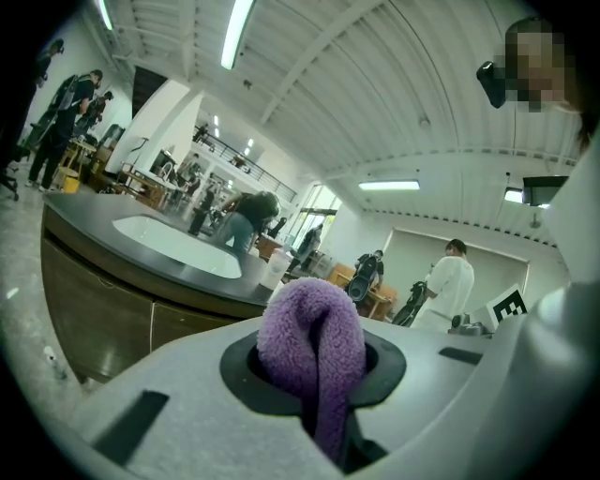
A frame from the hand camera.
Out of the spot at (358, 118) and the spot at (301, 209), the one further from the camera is the spot at (301, 209).
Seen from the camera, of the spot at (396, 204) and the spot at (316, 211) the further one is the spot at (316, 211).
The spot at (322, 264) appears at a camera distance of 15.1 feet.
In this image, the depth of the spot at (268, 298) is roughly 1.3 feet.
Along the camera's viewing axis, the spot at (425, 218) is 9.9 feet out.
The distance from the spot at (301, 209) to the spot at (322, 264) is 8.2 feet.
